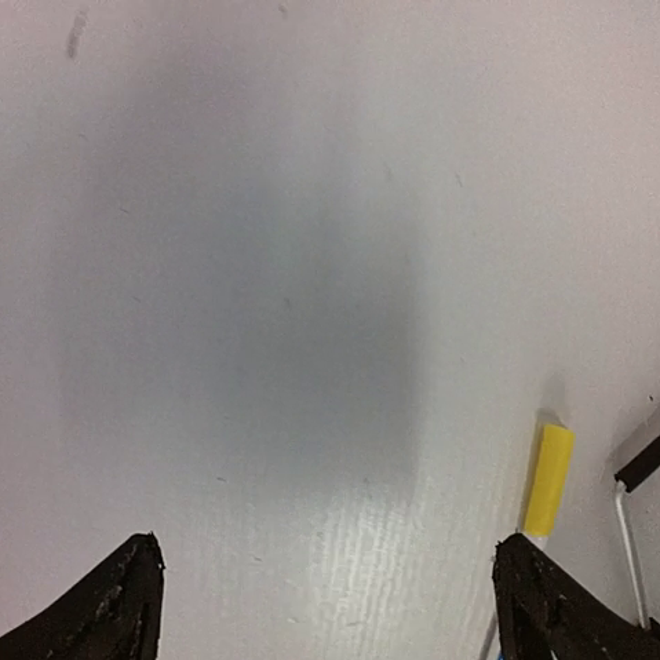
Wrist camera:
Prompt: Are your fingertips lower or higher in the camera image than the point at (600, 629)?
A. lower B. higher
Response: B. higher

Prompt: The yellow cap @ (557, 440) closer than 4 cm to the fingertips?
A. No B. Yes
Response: A. No

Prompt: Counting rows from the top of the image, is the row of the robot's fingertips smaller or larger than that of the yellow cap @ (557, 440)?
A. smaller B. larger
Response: B. larger

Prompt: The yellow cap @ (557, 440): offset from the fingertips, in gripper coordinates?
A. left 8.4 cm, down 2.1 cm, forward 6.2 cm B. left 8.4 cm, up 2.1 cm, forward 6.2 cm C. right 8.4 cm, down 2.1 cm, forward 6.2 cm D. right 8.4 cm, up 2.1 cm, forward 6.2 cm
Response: C. right 8.4 cm, down 2.1 cm, forward 6.2 cm

